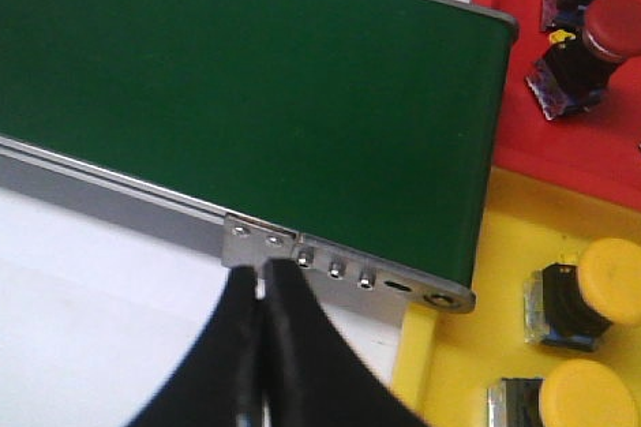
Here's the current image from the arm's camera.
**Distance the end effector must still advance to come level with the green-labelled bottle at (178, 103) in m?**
This photo doesn't show any green-labelled bottle.

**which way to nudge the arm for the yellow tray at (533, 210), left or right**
My answer: right.

